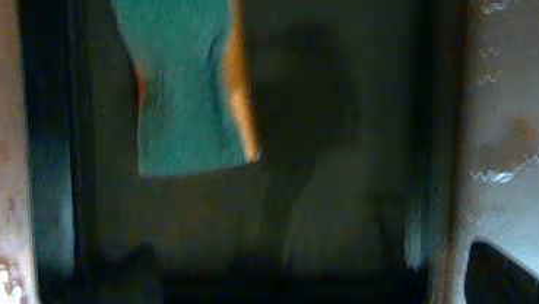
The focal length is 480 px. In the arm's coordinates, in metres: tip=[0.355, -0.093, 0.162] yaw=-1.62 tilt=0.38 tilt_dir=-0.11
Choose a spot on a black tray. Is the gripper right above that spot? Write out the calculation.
Black tray: at (297, 238)
Going straight down, the gripper lands at: (308, 138)
Error right in the picture ≈ -0.006 m
Error up in the picture ≈ -0.057 m
Picture right, in the arm's axes = (cos(yaw), sin(yaw)) = (cos(-1.62), sin(-1.62)) = (-0.049, -0.999)
Picture up, in the arm's axes = (-sin(yaw), cos(yaw)) = (0.999, -0.049)
Move = error right × picture right + error up × picture up = -0.006 × (-0.049, -0.999) + (-0.057) × (0.999, -0.049) = (-0.057, 0.009) m
New position = tip + move = (0.355, -0.093) + (-0.057, 0.009) = (0.298, -0.084) m
Length of the move = √((-0.057)² + 0.009²) = 0.058 m
Lined up (within 0.02 m)? 0.058 ≥ 0.02, so no
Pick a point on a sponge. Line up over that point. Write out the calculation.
Sponge: at (177, 5)
Going straight down, the gripper lands at: (308, 138)
Error right in the picture ≈ -0.062 m
Error up in the picture ≈ 0.067 m
Picture right, in the arm's axes = (cos(yaw), sin(yaw)) = (cos(-1.62), sin(-1.62)) = (-0.049, -0.999)
Picture up, in the arm's axes = (-sin(yaw), cos(yaw)) = (0.999, -0.049)
Move = error right × picture right + error up × picture up = -0.062 × (-0.049, -0.999) + 0.067 × (0.999, -0.049) = (0.070, 0.059) m
New position = tip + move = (0.355, -0.093) + (0.070, 0.059) = (0.425, -0.034) m
Length of the move = √(0.070² + 0.059²) = 0.092 m
Already lined up (within 0.02 m)? 0.092 ≥ 0.02, so no
